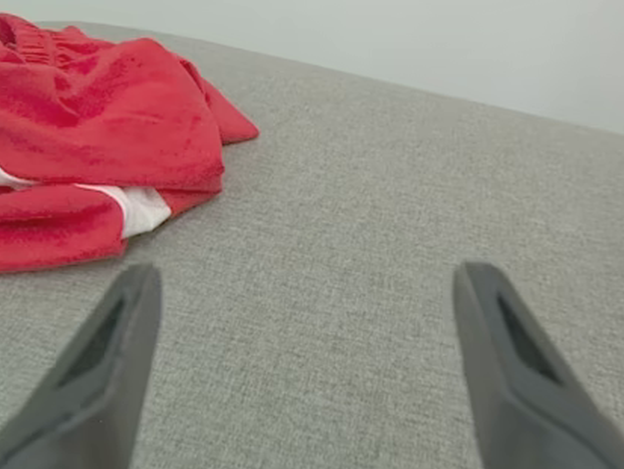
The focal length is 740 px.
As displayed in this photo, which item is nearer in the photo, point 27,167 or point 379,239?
point 27,167

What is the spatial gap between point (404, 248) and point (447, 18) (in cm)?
36.1

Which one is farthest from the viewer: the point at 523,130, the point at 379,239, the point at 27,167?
the point at 523,130

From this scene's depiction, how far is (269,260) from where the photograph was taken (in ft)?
0.90

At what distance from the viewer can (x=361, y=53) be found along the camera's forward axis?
0.62 metres

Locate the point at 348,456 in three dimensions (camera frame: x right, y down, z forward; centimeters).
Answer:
(1.0, 6.3, 21.3)

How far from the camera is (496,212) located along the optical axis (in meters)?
0.33

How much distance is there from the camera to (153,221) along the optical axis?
0.884ft

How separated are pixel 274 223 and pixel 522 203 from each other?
0.12 metres

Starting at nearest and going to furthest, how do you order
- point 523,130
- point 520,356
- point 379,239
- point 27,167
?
point 520,356 < point 27,167 < point 379,239 < point 523,130

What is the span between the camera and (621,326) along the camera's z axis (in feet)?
0.89

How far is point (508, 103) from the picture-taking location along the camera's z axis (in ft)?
2.03

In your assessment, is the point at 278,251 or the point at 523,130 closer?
the point at 278,251

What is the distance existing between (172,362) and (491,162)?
0.677 ft

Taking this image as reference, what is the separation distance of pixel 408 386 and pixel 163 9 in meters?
0.49

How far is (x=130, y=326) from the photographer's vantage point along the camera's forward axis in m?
0.10

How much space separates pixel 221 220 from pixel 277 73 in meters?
0.17

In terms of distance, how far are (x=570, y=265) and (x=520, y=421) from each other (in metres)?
0.23

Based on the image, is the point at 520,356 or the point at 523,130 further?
the point at 523,130

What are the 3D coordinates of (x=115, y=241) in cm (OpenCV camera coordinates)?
(-6.7, 0.2, 25.0)

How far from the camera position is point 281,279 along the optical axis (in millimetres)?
266

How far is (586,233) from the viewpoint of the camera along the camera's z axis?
0.32m

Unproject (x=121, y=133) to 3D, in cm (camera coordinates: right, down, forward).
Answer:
(-7.0, -3.7, 26.7)
